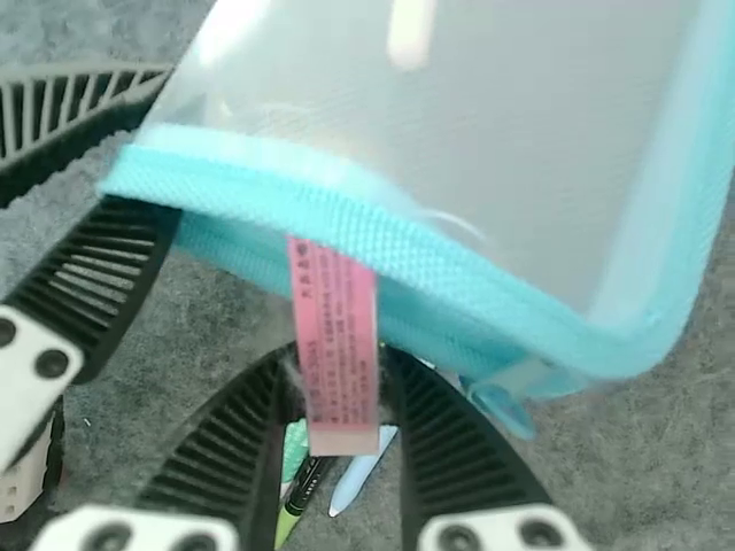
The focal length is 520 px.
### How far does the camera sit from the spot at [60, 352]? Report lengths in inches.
4.3

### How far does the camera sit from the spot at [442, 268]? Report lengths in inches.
3.8

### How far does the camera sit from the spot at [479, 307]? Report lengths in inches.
3.9

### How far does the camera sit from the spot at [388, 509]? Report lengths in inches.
10.5

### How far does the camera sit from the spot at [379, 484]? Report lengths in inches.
10.4

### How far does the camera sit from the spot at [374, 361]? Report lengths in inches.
4.6

